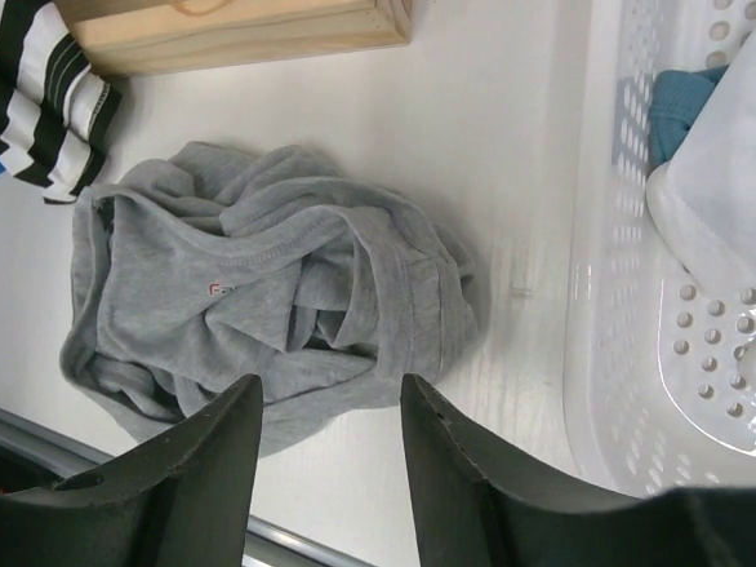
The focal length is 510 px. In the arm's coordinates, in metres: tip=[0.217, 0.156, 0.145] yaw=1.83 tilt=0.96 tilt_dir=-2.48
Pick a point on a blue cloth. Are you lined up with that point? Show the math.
Blue cloth: pixel (683, 93)
Where the gripper would land if lowered straight down: (434, 354)
Offset right in the image ≈ 0.096 m
Offset up in the image ≈ 0.105 m
Image right, in the arm's axes = (cos(yaw), sin(yaw)) = (cos(1.83), sin(1.83)) = (-0.256, 0.967)
Image up, in the arm's axes = (-sin(yaw), cos(yaw)) = (-0.967, -0.256)
Move = offset right · image right + offset up · image up = 0.096 · (-0.256, 0.967) + 0.105 · (-0.967, -0.256) = (-0.126, 0.066) m
Target = tip + move = (0.217, 0.156) + (-0.126, 0.066) = (0.091, 0.222) m
Length of the move = √((-0.126)² + 0.066²) = 0.142 m
Lined up (within 0.02 m)? 0.142 ≥ 0.02, so no
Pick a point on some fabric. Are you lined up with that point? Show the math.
Fabric: pixel (227, 265)
Where the gripper would land if lowered straight down: (434, 354)
Offset right in the image ≈ -0.097 m
Offset up in the image ≈ 0.042 m
Image right, in the arm's axes = (cos(yaw), sin(yaw)) = (cos(1.83), sin(1.83)) = (-0.256, 0.967)
Image up, in the arm's axes = (-sin(yaw), cos(yaw)) = (-0.967, -0.256)
Move = offset right · image right + offset up · image up = -0.097 · (-0.256, 0.967) + 0.042 · (-0.967, -0.256) = (-0.016, -0.105) m
Target = tip + move = (0.217, 0.156) + (-0.016, -0.105) = (0.201, 0.051) m
Length of the move = √((-0.016)² + (-0.105)²) = 0.106 m
Lined up (within 0.02 m)? 0.106 ≥ 0.02, so no
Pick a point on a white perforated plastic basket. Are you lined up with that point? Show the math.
White perforated plastic basket: pixel (659, 401)
Where the gripper would land if lowered straight down: (434, 354)
Offset right in the image ≈ 0.092 m
Offset up in the image ≈ -0.019 m
Image right, in the arm's axes = (cos(yaw), sin(yaw)) = (cos(1.83), sin(1.83)) = (-0.256, 0.967)
Image up, in the arm's axes = (-sin(yaw), cos(yaw)) = (-0.967, -0.256)
Move = offset right · image right + offset up · image up = 0.092 · (-0.256, 0.967) + (-0.019) · (-0.967, -0.256) = (-0.005, 0.094) m
Target = tip + move = (0.217, 0.156) + (-0.005, 0.094) = (0.212, 0.250) m
Length of the move = √((-0.005)² + 0.094²) = 0.094 m
Lined up (within 0.02 m)? 0.094 ≥ 0.02, so no
